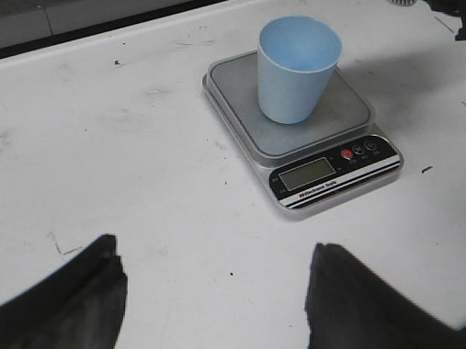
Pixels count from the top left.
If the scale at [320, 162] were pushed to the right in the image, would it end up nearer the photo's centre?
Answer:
no
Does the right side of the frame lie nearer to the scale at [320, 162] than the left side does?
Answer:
yes
